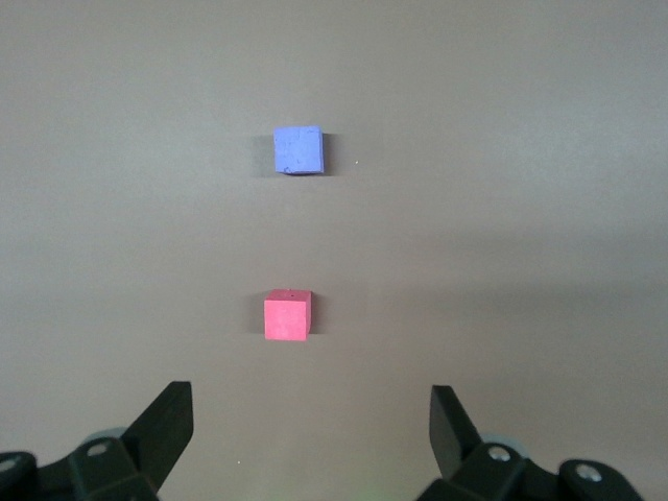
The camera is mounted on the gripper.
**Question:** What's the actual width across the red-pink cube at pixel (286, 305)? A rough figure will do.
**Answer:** Around 7 centimetres, I'd say.

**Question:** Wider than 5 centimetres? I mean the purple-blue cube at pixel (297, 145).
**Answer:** Yes.

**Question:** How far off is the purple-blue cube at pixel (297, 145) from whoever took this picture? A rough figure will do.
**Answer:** 54 centimetres or so.

